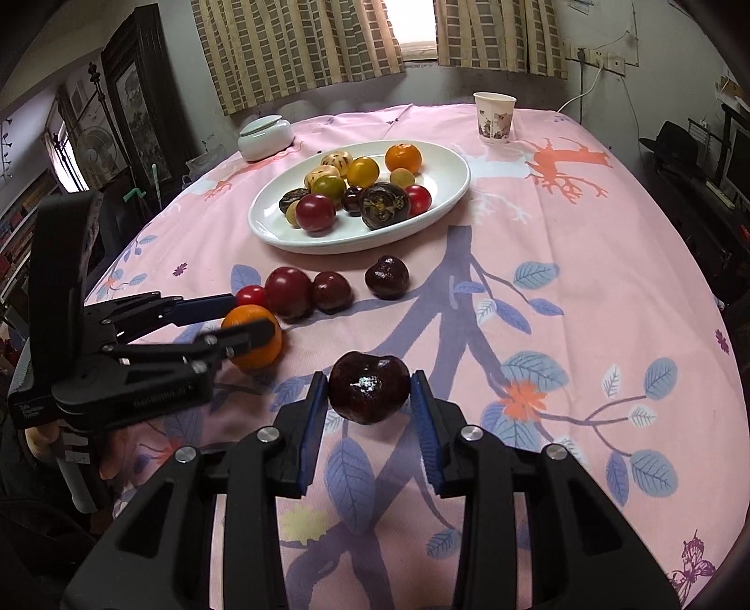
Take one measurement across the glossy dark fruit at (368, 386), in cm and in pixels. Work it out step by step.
True size ≈ 2.9 cm
Edge pixels: (364, 424), (373, 355)
Size in the image = sqrt((373 - 364)^2 + (424 - 355)^2) = 70 px
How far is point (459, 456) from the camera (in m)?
0.07
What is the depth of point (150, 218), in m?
1.48
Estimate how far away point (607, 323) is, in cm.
15.4
